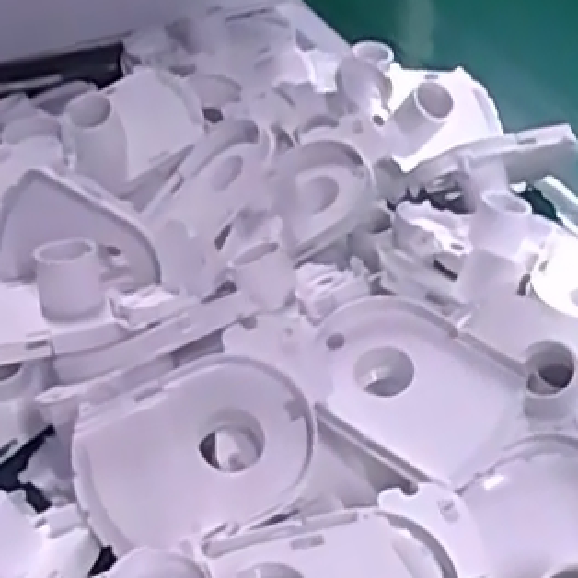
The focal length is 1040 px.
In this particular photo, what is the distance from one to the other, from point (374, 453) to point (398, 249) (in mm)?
166

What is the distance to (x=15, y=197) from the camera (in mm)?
484

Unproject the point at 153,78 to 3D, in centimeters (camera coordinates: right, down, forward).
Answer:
(-7.4, -11.7, 58.8)

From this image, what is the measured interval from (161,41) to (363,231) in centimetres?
22.1

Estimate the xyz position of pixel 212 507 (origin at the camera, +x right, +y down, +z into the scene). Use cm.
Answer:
(-2.8, 8.0, 38.6)

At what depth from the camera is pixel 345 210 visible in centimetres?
53.6

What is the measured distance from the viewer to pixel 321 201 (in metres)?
0.55

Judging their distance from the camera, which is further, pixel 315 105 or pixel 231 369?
pixel 315 105

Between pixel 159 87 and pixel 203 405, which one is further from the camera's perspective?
pixel 159 87

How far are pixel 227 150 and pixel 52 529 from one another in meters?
0.24

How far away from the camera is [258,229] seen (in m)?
0.52

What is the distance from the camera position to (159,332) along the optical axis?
429 millimetres

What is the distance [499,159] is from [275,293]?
0.17m

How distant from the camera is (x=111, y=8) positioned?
733mm

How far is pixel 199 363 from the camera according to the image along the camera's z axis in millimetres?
396

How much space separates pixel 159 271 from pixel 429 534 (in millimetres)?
185

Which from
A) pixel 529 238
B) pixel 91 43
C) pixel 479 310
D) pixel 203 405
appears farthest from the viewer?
pixel 91 43

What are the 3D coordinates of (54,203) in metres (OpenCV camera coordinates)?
(-0.106, -0.039, 0.487)

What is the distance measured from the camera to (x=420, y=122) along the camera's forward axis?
57.1 centimetres

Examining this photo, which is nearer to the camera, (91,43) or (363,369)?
(363,369)

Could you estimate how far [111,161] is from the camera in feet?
1.85

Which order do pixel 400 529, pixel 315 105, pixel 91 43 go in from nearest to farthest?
pixel 400 529
pixel 315 105
pixel 91 43

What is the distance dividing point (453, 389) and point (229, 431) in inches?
3.55
